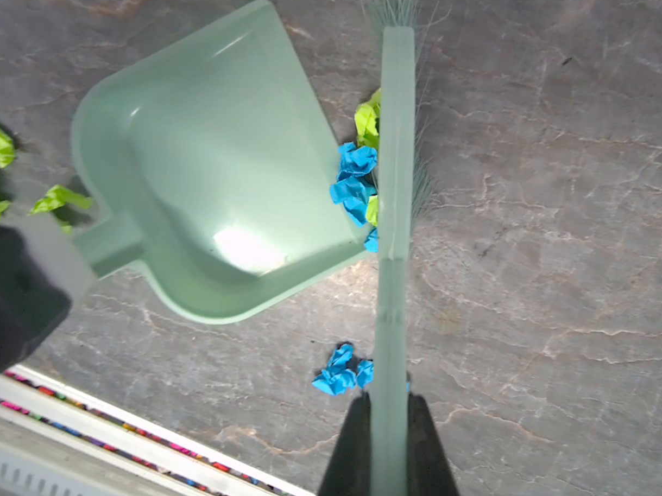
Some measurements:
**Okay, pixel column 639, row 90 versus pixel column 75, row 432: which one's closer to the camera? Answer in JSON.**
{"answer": "pixel column 639, row 90"}

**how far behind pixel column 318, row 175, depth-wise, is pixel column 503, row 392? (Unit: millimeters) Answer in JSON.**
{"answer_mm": 36}

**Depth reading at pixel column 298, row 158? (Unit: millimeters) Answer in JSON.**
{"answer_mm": 223}

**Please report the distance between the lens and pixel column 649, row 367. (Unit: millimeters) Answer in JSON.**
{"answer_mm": 234}

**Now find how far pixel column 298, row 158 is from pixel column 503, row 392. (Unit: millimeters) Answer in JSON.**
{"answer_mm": 213}

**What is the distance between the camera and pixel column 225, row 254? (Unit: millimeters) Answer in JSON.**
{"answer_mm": 254}

